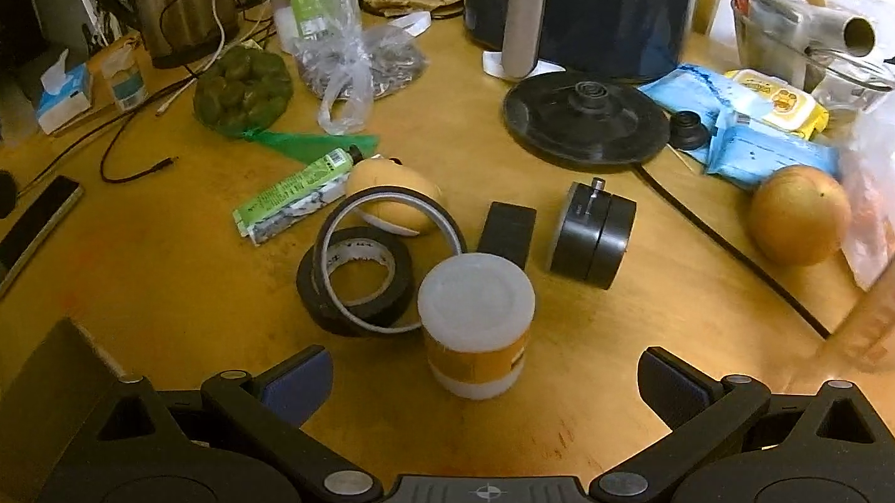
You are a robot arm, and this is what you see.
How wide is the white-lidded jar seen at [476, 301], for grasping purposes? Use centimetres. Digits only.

4.9

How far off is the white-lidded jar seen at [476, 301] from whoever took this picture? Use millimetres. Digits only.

214

